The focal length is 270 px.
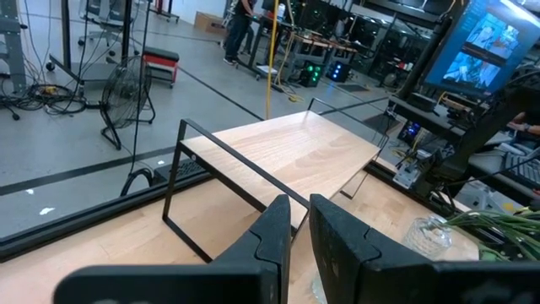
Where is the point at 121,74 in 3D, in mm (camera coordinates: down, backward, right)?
(-554, -1861, -1037)

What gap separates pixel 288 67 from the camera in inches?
164.52

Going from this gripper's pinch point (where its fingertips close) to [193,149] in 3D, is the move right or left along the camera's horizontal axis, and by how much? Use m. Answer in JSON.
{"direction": "left", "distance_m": 0.115}

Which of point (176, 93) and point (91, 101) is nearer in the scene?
point (91, 101)

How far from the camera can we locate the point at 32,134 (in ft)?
5.910

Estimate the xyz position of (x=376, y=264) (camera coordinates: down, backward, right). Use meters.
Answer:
(0.022, -0.055, 0.021)

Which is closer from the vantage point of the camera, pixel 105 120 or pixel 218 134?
pixel 218 134

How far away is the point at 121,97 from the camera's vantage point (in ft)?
6.391

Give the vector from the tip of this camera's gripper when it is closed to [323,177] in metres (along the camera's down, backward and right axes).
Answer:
(0.014, -0.298, 0.066)

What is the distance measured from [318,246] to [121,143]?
7.339 feet

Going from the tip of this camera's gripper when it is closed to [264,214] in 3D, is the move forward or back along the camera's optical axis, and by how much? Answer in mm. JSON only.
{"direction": "back", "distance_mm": 22}

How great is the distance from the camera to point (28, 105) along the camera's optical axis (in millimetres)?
2066

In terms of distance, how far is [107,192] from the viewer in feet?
5.218

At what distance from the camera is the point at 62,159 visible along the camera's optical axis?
1700 mm

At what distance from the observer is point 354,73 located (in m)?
4.764

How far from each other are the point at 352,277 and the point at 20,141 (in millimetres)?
2313

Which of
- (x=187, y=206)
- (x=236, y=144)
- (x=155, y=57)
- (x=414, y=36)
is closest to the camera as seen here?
(x=236, y=144)

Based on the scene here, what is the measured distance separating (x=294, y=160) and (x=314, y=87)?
4.376m

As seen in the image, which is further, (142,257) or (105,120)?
(105,120)

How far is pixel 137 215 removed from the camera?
42.6 centimetres

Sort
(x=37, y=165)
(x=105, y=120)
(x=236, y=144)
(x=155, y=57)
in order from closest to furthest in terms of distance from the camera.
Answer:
(x=236, y=144), (x=37, y=165), (x=105, y=120), (x=155, y=57)

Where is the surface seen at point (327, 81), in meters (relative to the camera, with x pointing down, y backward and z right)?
(-1.363, -5.032, 1.024)

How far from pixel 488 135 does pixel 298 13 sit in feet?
11.971

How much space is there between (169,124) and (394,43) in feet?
12.042

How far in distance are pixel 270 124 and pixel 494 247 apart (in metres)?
0.658

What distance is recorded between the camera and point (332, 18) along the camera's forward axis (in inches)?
158.85

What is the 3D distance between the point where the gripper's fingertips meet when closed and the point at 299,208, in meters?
0.218
